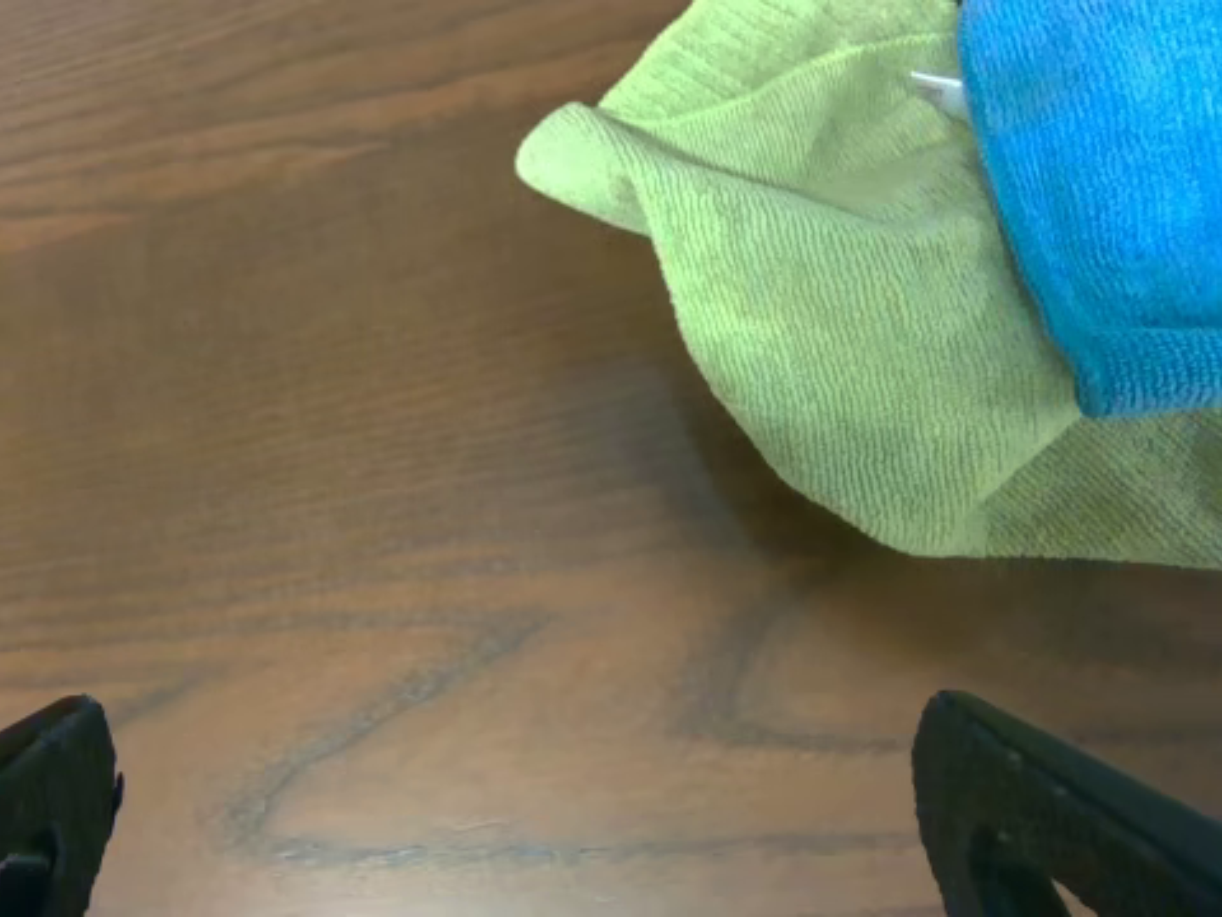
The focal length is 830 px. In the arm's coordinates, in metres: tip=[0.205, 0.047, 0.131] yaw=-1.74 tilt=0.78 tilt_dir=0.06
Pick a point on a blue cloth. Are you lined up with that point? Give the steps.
Blue cloth: pixel (1146, 100)
Where the gripper would land, going straight down: (617, 746)
Offset right in the image ≈ 0.136 m
Offset up in the image ≈ 0.146 m
Image right, in the arm's axes = (cos(yaw), sin(yaw)) = (cos(-1.74), sin(-1.74)) = (-0.168, -0.986)
Image up, in the arm's axes = (-sin(yaw), cos(yaw)) = (0.986, -0.168)
Move = offset right × image right + offset up × image up = 0.136 × (-0.168, -0.986) + 0.146 × (0.986, -0.168) = (0.121, -0.159) m
New position = tip + move = (0.205, 0.047) + (0.121, -0.159) = (0.326, -0.112) m
Length of the move = √(0.121² + (-0.159)²) = 0.200 m
Lined up (within 0.02 m)? 0.200 ≥ 0.02, so no
